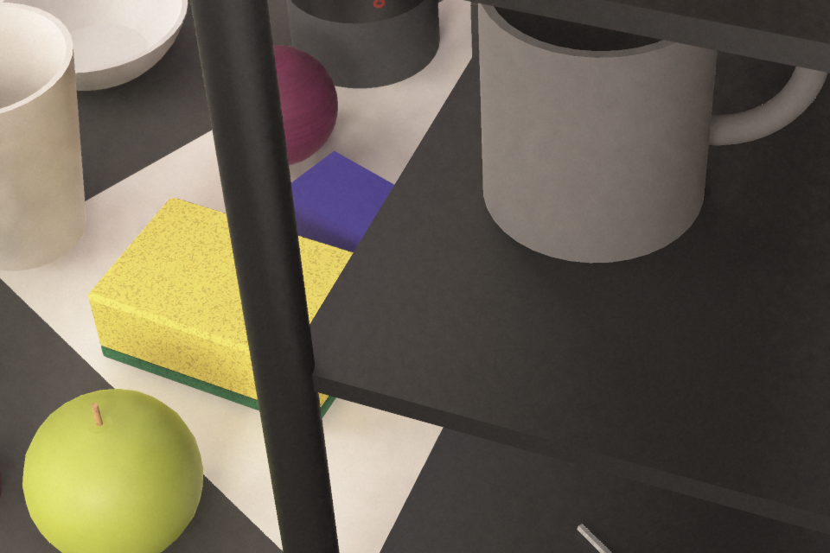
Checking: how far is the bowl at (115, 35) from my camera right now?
around 907 millimeters
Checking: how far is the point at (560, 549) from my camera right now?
around 658 millimeters
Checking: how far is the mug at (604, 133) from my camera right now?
around 508 millimeters
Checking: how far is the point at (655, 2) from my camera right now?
around 382 millimeters
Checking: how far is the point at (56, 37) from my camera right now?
around 760 millimeters
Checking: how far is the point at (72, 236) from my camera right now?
around 794 millimeters
